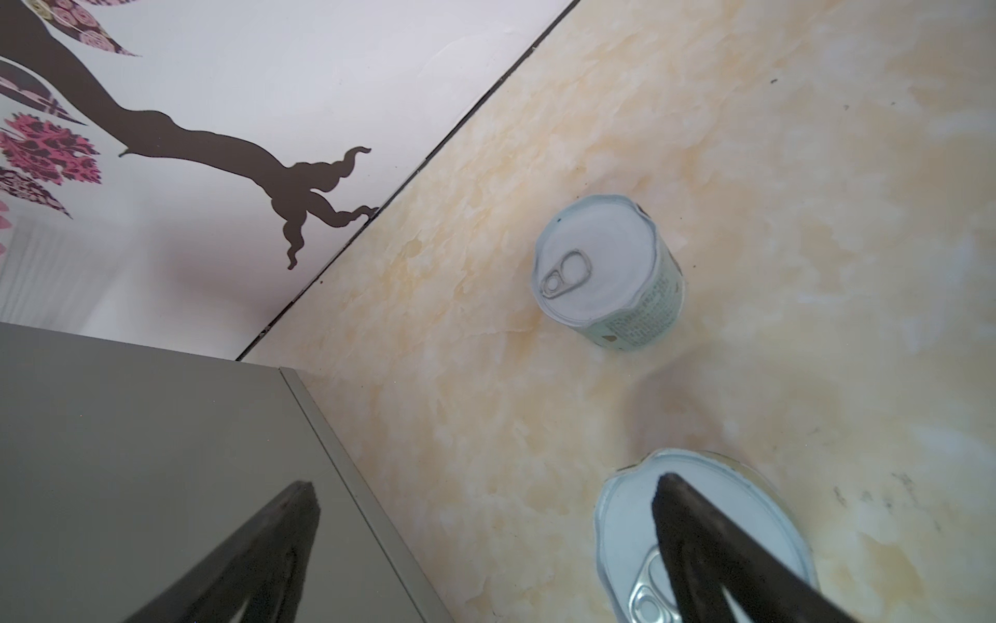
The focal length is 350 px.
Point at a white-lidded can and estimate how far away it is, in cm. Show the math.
Location: (607, 273)
Edge pixels: (543, 310), (664, 243)
Apparent span = sqrt((664 - 543)^2 + (310 - 243)^2) = 138 px
Physical span: about 7.1 cm
Depth = focal length * physical span / apparent span = 350 * 7.1 / 138 = 18.0 cm
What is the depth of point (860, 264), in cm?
16.9
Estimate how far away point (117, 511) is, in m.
0.22
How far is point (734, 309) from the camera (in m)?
0.20
